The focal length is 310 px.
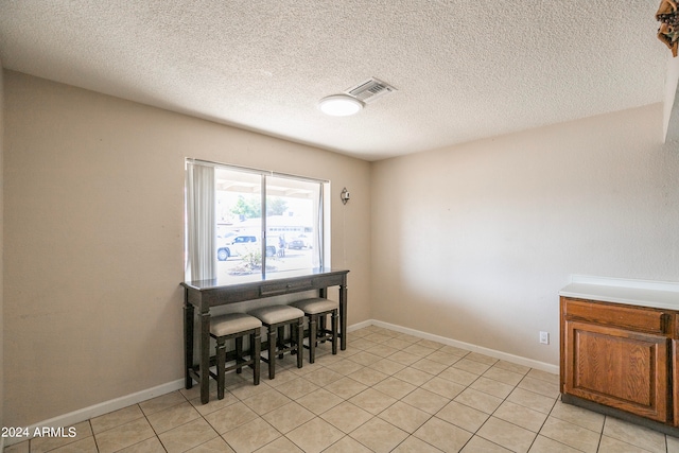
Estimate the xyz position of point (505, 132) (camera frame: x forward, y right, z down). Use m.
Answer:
(3.32, 1.76, -1.00)

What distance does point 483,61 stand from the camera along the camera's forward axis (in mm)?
1946

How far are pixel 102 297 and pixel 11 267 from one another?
552 mm

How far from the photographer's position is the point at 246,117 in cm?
289

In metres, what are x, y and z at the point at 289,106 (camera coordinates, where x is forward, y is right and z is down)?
(2.66, -0.43, -1.02)

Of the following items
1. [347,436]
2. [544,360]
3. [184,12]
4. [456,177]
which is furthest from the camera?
[456,177]

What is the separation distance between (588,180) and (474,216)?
1.09 meters

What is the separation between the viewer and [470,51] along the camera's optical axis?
1846 mm

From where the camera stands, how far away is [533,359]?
318cm

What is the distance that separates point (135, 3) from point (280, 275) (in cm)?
241

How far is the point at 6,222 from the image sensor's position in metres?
2.03

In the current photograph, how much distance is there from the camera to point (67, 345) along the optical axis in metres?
2.24

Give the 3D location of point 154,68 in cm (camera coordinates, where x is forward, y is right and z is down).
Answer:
(204, -120, -103)

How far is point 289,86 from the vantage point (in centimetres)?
229

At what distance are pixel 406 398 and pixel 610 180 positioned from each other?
8.55ft

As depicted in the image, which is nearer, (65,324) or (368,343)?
(65,324)

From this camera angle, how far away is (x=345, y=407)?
2457 millimetres

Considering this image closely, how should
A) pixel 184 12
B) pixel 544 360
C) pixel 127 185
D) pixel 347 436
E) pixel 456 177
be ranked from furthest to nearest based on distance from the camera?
pixel 456 177
pixel 544 360
pixel 127 185
pixel 347 436
pixel 184 12

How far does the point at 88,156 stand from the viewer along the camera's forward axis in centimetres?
234

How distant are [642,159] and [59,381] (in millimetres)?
4834

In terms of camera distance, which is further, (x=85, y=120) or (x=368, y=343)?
(x=368, y=343)

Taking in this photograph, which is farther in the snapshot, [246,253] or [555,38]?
[246,253]

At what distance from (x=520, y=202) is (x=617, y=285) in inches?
43.1
